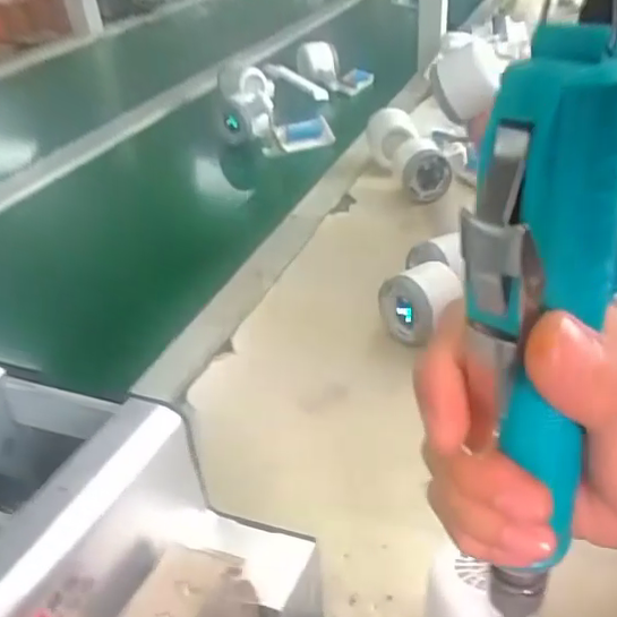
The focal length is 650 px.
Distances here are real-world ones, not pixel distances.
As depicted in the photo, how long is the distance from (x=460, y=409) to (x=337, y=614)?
217 mm

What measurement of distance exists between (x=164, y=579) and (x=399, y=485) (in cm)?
20.8

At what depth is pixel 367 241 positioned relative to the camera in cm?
72.8

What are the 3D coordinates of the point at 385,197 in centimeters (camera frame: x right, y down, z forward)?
(10.0, -13.0, 83.5)

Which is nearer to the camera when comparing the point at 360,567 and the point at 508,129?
the point at 508,129

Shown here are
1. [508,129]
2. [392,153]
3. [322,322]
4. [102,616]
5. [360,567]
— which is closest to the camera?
[508,129]

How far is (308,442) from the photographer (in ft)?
1.52

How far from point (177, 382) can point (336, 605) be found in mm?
247

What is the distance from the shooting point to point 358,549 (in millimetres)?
378

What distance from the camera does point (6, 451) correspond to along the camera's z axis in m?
0.31

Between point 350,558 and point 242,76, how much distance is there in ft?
2.92

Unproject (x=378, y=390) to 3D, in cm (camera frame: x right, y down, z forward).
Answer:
(5.6, 6.5, 50.5)

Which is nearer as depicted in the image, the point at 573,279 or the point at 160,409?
the point at 573,279

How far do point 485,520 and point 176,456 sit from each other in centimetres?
16.3

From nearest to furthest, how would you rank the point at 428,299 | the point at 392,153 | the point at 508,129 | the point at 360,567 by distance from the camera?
1. the point at 508,129
2. the point at 360,567
3. the point at 428,299
4. the point at 392,153

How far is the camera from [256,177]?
39.36 inches

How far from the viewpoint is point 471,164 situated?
0.81 m

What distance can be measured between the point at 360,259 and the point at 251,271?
115mm

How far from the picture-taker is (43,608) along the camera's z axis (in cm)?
21.8

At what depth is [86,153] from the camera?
1.11 metres

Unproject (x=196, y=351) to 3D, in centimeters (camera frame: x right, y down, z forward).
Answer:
(-8.8, 3.9, 55.9)

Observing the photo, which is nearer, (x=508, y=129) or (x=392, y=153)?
(x=508, y=129)

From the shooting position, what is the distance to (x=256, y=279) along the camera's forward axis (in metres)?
0.64
